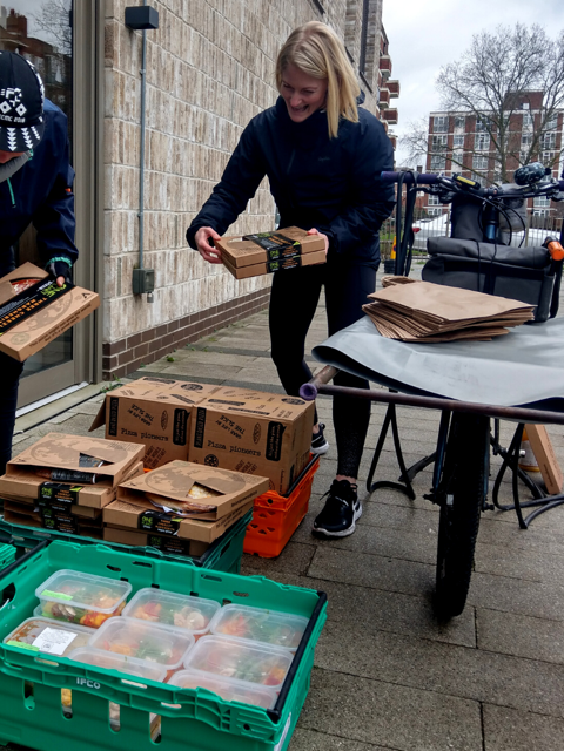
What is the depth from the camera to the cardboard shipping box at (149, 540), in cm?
252.1
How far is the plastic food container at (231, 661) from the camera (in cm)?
199.0
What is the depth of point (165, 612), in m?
2.203
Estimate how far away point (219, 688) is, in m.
1.853
